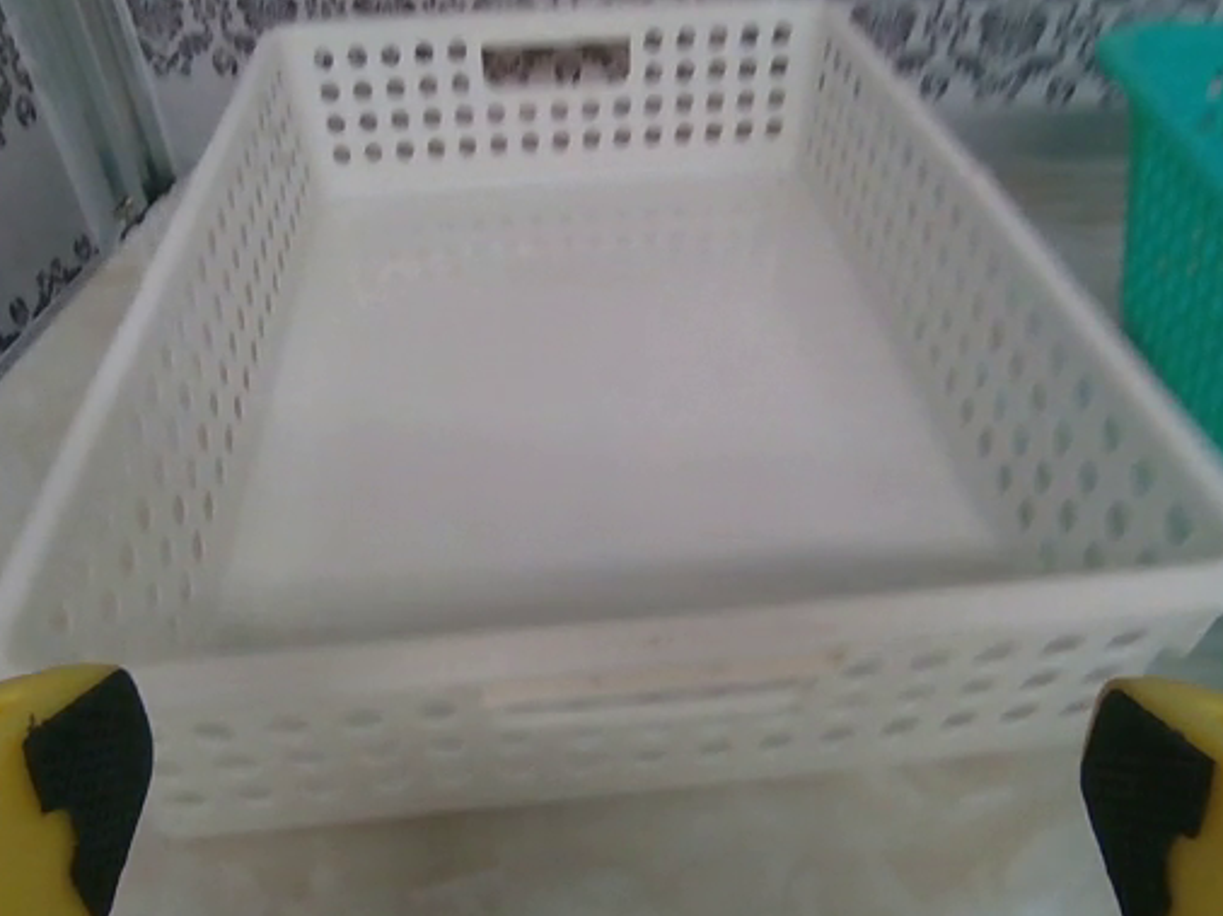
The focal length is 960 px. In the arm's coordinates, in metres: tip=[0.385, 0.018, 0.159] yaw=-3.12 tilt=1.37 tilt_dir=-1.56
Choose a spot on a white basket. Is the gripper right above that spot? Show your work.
White basket: at (646, 424)
Spot straight below the gripper: below the image
Error right in the image ≈ 0.015 m
Error up in the image ≈ 0.200 m
Image right, in the arm's axes = (cos(yaw), sin(yaw)) = (cos(-3.12), sin(-3.12)) = (-1.000, -0.022)
Image up, in the arm's axes = (-sin(yaw), cos(yaw)) = (0.022, -1.000)
Move = error right × image right + error up × image up = 0.015 × (-1.000, -0.022) + 0.200 × (0.022, -1.000) = (-0.011, -0.200) m
Target = tip + move = (0.385, 0.018) + (-0.011, -0.200) = (0.374, -0.182) m
Length of the move = √((-0.011)² + (-0.200)²) = 0.200 m
Lined up (within 0.02 m)? 0.200 ≥ 0.02, so no
